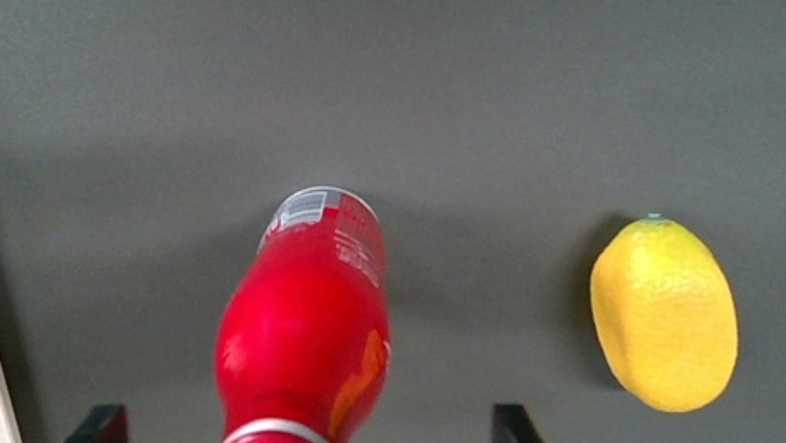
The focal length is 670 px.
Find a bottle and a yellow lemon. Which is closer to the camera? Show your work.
Bottle: at (304, 366), depth ≈ 15.6 cm
Yellow lemon: at (662, 311), depth ≈ 26.0 cm
Compare the depths: 15.6 < 26.0
Answer: bottle
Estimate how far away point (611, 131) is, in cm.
28.4
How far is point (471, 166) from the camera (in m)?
0.288
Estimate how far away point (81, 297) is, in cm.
30.1
